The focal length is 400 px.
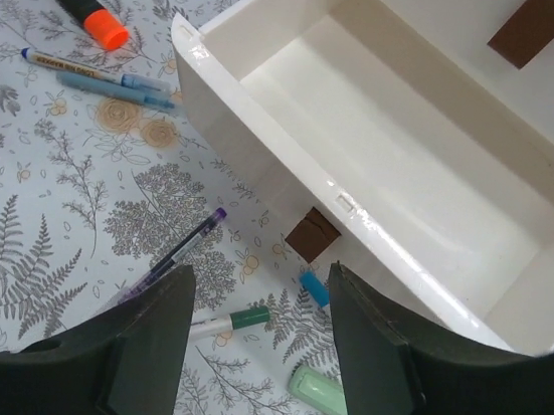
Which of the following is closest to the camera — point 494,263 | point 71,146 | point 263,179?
point 263,179

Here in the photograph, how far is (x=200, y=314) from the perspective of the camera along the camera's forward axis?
12.12 inches

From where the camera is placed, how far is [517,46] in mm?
187

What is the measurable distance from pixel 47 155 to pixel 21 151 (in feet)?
0.071

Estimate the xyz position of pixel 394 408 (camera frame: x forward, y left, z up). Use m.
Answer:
(0.074, -0.022, -0.038)

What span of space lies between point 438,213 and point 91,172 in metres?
0.275

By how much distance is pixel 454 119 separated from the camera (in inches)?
11.42

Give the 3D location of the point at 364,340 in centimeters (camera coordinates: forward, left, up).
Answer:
(9.7, -2.2, -3.3)

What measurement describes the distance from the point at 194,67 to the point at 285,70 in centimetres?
10.0

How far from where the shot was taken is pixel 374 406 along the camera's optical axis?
0.087 metres

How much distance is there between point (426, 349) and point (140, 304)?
0.068 metres

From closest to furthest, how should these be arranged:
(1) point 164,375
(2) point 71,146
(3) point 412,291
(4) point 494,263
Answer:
(1) point 164,375 < (3) point 412,291 < (4) point 494,263 < (2) point 71,146

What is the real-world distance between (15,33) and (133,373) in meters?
0.403

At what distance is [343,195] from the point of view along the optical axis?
0.194 m

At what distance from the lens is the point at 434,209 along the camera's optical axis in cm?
26.9

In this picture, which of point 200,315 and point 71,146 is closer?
point 200,315

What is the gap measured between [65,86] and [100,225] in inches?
5.33

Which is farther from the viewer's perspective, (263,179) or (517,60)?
(263,179)

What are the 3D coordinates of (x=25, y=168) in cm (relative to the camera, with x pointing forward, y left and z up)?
(32.3, 21.1, 3.3)

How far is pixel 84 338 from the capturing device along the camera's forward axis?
0.077 meters

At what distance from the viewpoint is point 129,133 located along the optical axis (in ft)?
1.136

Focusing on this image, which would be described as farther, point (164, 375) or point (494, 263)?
point (494, 263)

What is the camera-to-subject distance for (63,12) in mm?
375
